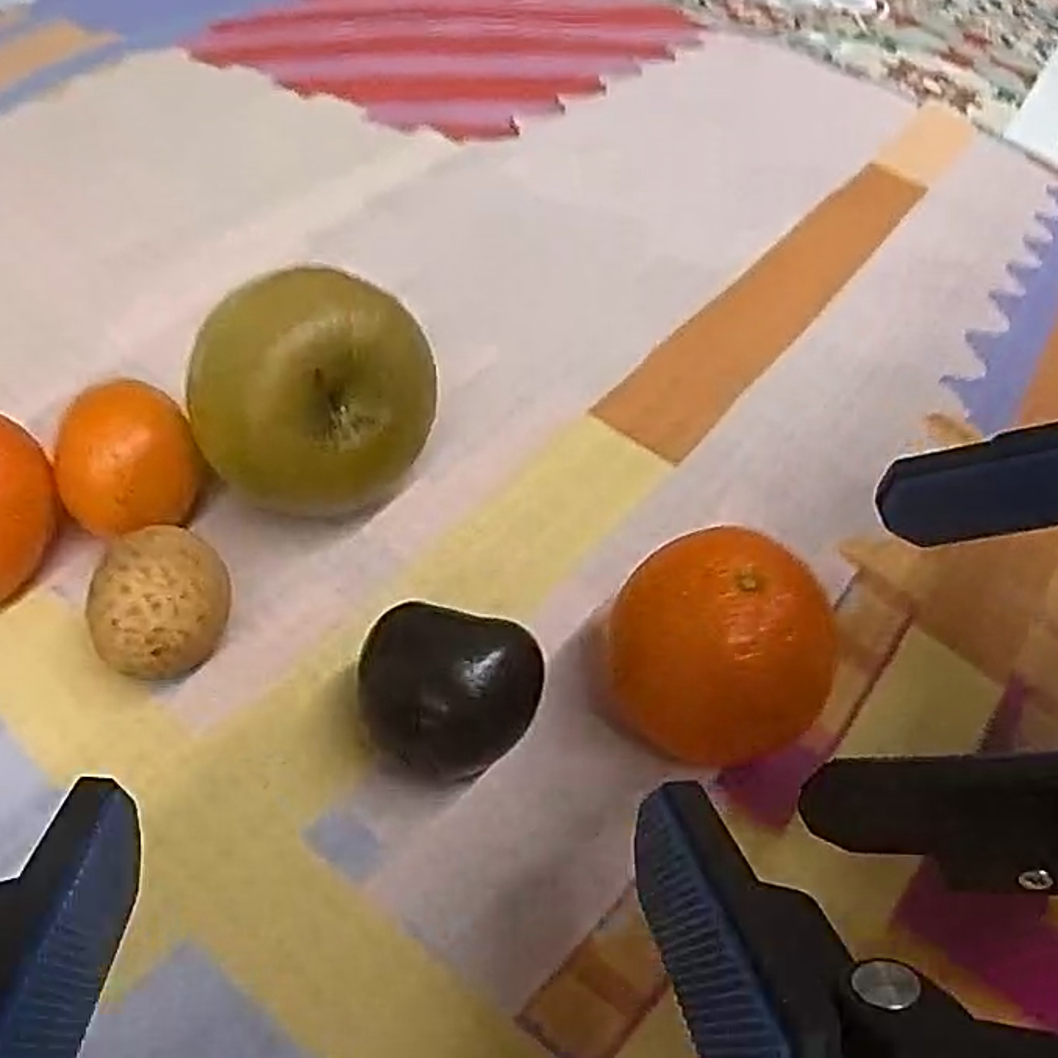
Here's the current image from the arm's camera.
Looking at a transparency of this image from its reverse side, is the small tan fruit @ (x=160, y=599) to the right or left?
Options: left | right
right
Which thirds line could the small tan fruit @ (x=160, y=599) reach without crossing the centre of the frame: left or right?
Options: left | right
left
